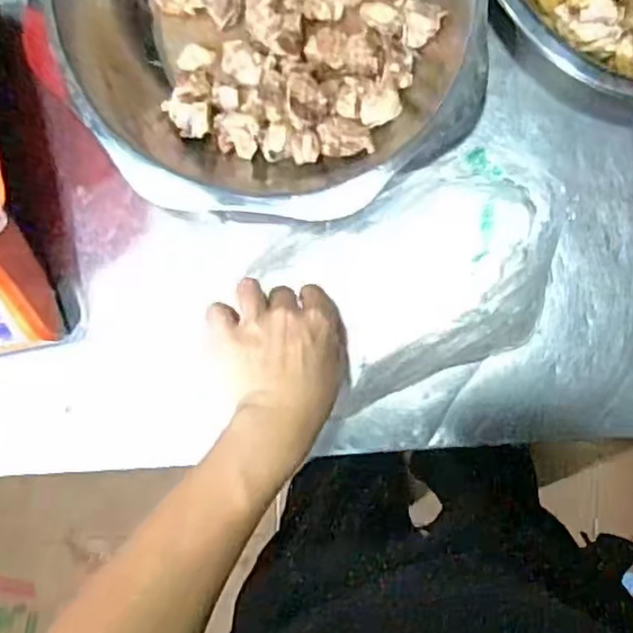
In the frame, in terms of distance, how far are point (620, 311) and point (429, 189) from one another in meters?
0.204

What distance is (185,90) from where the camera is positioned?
25.28 inches

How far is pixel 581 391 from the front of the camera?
23.68 inches

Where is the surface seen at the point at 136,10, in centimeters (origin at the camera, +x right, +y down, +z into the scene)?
(-14.1, -25.4, 63.5)

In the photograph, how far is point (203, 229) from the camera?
662 millimetres

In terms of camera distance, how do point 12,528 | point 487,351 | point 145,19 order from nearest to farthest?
1. point 487,351
2. point 145,19
3. point 12,528

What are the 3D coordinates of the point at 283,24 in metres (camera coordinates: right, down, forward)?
(-0.022, -0.246, 0.615)

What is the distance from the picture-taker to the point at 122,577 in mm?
392

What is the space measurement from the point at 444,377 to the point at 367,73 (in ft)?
0.900

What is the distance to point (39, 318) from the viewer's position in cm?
64.4

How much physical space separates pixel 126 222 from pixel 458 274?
0.979 ft

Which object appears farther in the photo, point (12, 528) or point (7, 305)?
point (12, 528)

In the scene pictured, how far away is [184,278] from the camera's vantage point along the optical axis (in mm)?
673

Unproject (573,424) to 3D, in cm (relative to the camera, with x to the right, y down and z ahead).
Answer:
(23.6, 9.8, 60.4)

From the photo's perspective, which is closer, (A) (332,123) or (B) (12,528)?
(A) (332,123)

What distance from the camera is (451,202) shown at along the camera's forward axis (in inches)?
24.12

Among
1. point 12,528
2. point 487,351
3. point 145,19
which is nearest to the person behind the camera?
point 487,351

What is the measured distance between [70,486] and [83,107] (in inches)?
40.83

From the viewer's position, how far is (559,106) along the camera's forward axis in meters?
0.605

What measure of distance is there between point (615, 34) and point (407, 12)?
0.177m

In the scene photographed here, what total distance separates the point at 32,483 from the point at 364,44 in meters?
1.211

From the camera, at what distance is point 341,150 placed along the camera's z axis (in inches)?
23.30

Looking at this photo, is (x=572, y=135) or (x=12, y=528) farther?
(x=12, y=528)
